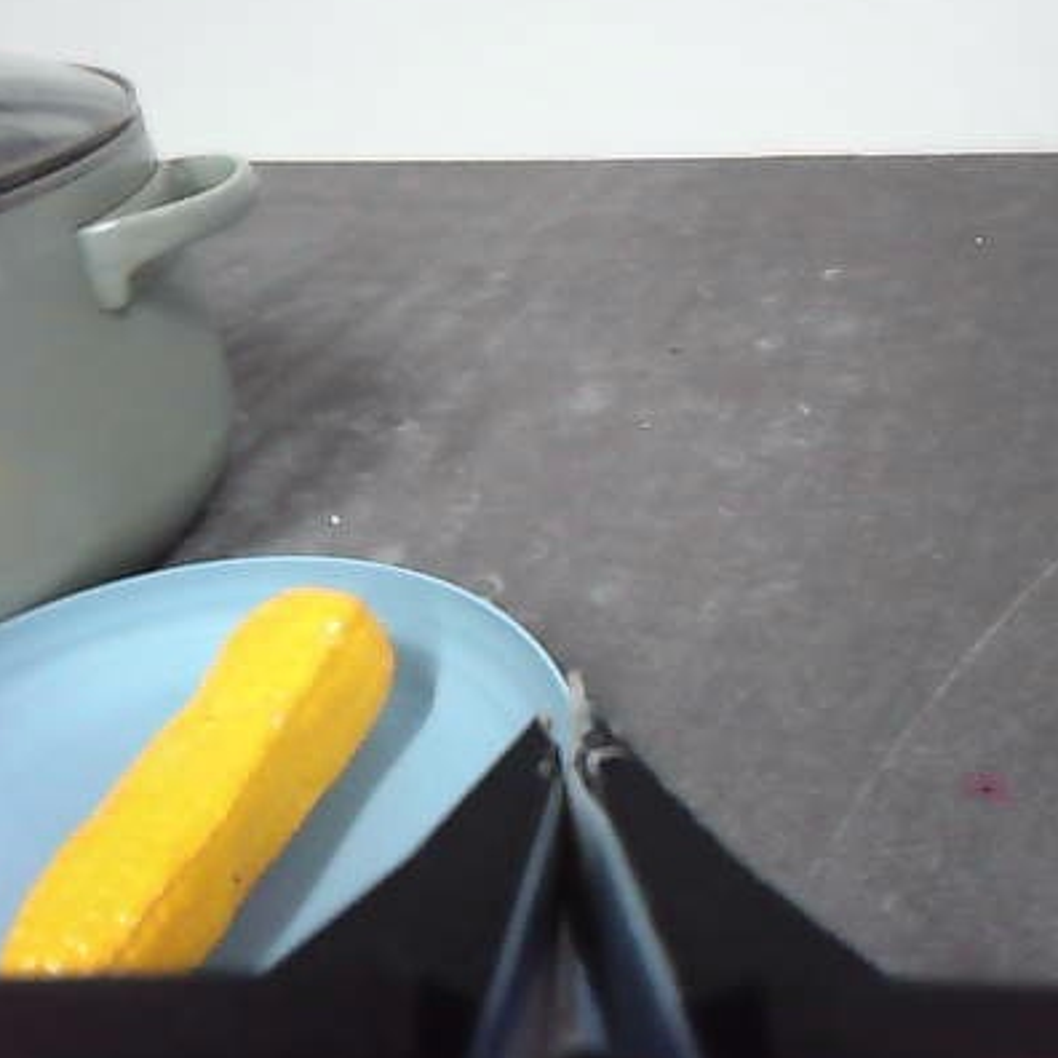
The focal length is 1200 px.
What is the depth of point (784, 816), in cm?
29.0
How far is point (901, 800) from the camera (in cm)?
29.1
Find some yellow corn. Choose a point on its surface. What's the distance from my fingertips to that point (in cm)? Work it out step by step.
Where the fingertips would meet: pixel (568, 743), depth ≈ 13.4 cm
Yellow corn: pixel (140, 891), depth ≈ 24.1 cm
Ahead = object depth - fingertip depth = 24.1 - 13.4 = 10.7 cm
Right of the fingertips ≈ -8.5 cm
Down from the fingertips ≈ 5.0 cm
Distance = sqrt(ahead^2 + right^2 + down^2) = sqrt(10.7^2 + (-8.5)^2 + 5.0^2) = 14.6 cm
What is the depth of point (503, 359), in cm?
53.7
